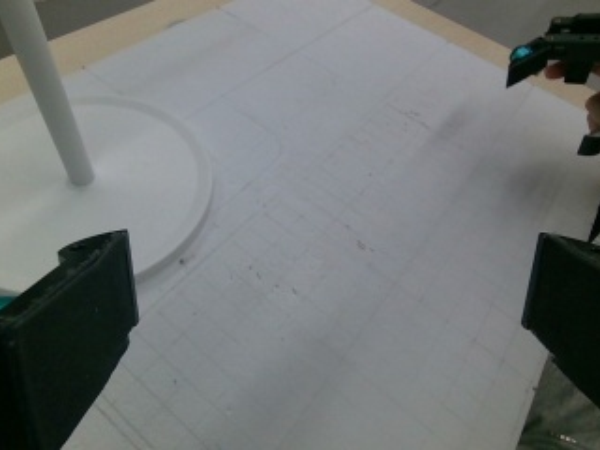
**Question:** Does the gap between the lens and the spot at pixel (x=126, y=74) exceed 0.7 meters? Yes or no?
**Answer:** No.

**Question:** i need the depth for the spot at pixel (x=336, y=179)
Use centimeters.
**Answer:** Approximately 38.4 centimeters.

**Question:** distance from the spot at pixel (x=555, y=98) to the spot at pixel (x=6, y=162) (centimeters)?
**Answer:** Roughly 61.8 centimeters.

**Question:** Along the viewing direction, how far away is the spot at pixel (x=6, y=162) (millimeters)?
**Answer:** Approximately 320 millimeters.

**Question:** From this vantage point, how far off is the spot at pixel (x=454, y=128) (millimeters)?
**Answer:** It's about 461 millimeters away.

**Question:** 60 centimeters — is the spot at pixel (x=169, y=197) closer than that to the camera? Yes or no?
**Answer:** Yes.

